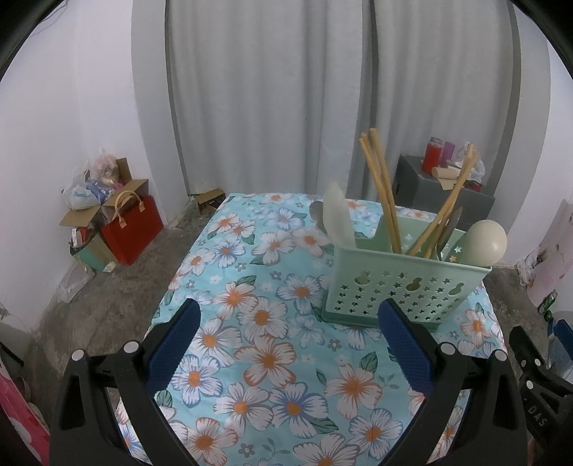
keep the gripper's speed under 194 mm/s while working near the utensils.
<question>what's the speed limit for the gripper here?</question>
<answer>the gripper has to stay under 194 mm/s.</answer>
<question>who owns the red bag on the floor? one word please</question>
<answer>unknown</answer>
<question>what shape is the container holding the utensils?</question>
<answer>roughly rectangular, with tapered sides</answer>
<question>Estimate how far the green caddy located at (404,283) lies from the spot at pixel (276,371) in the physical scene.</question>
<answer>Approximately 16.9 centimeters</answer>
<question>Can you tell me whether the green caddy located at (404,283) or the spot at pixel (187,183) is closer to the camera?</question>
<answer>The green caddy located at (404,283)</answer>
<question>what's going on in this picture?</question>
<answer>a black gripper is reaching over a table with a blue floral cover, where a pale green container holds several kitchen utensils, with grey curtains behind and bags and boxes on the floor.</answer>
